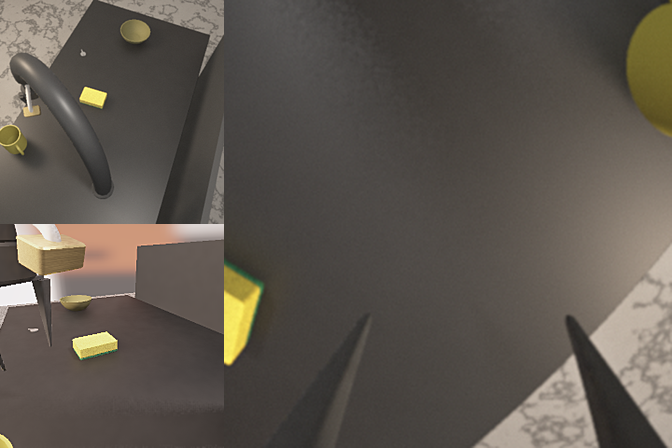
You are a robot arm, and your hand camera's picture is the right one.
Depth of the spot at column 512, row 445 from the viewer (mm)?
It's about 1534 mm away.
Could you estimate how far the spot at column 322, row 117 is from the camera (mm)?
249 mm from the camera.
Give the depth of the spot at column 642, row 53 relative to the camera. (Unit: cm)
About 19.4 cm from the camera.
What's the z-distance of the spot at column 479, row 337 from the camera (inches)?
11.8 in from the camera.
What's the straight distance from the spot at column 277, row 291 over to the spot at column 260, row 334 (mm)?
~55 mm
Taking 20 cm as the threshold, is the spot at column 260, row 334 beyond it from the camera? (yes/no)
Yes
